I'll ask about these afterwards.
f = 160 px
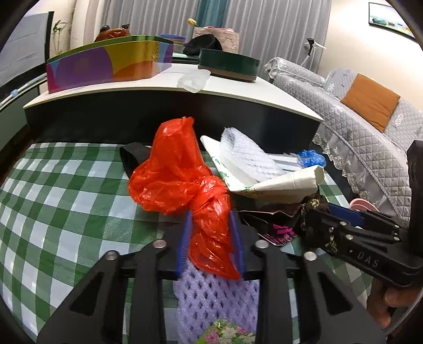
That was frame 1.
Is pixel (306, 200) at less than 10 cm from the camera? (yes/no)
no
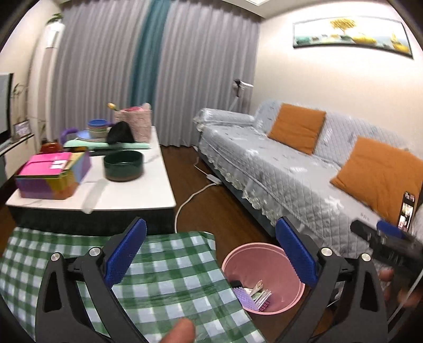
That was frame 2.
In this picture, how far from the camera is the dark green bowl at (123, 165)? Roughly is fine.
44 cm
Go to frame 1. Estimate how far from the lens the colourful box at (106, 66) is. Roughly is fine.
17 cm
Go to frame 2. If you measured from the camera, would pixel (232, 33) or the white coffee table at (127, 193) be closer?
the white coffee table at (127, 193)
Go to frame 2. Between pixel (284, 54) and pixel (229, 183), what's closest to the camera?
pixel (229, 183)
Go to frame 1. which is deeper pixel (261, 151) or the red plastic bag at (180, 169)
pixel (261, 151)
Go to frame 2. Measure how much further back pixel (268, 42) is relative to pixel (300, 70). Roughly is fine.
40 cm
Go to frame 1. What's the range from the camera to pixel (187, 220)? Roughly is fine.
11 cm
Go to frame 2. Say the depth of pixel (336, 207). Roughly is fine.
47 cm
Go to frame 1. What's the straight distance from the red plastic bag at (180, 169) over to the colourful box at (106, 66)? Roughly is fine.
22 cm
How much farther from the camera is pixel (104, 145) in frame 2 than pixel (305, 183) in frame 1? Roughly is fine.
55 cm
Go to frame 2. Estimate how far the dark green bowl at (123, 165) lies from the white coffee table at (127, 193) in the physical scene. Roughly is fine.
9 cm
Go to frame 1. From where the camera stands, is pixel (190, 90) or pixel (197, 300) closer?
pixel (197, 300)
